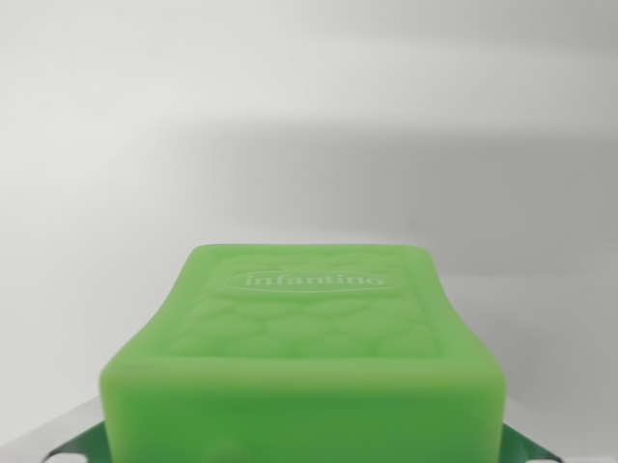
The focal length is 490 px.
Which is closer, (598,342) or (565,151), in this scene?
(565,151)

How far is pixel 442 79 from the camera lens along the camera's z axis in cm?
19.8

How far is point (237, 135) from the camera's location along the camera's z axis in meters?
0.20

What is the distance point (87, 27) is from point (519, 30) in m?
0.17

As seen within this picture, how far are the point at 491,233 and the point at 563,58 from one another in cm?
7.6

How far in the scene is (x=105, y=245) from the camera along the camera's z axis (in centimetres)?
21.9

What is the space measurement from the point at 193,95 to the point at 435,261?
12.6cm

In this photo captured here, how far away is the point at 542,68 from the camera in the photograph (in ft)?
0.64

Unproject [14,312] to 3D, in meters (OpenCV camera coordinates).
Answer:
(-0.140, 0.037, 0.228)

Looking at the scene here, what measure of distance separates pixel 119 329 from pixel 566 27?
23.1 cm

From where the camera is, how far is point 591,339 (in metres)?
0.23

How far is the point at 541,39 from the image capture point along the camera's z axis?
193mm

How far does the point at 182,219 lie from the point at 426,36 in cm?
12.7

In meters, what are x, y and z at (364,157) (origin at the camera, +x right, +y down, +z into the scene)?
(0.020, -0.032, 0.207)

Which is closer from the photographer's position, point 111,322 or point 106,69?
point 106,69

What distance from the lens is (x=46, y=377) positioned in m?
0.24

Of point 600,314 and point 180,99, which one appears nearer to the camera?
point 180,99

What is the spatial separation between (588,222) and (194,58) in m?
0.18

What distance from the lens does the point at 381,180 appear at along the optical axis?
0.21m

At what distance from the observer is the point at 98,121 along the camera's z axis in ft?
0.67

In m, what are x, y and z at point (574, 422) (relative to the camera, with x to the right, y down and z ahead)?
(0.127, 0.093, 0.243)
